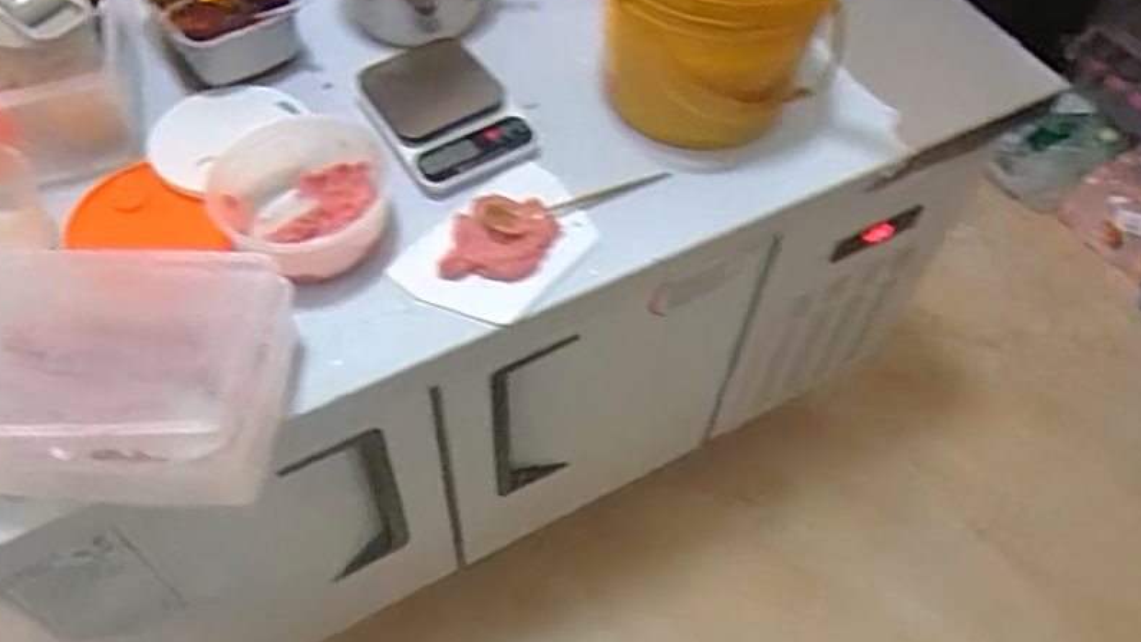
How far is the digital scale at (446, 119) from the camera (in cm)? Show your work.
Opposite edges: (402, 51), (487, 176)
Physical size: about 15.5 cm
Size in pixels = sqrt((487 - 402)^2 + (176 - 51)^2) = 151 px
Focal length: about 910 px
Distance from the camera = focal length * physical size / size in pixels = 910 * 15.5 / 151 = 93.4 cm
